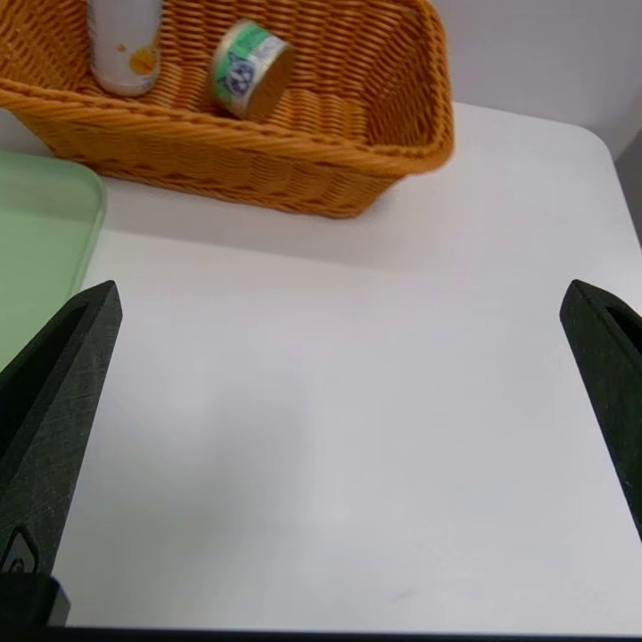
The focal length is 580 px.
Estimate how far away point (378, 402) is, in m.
0.344
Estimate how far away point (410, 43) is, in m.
0.434
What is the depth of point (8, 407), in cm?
8.4
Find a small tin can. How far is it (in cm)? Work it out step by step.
Location: (254, 56)
Edges: (226, 108), (272, 34)
Apparent size = √((272 - 226)² + (108 - 34)²) = 87 px
Real size ≈ 5.9 cm
Distance from the camera = focal length · real size / apparent size = 580 · 5.9 / 87 = 39.3 cm
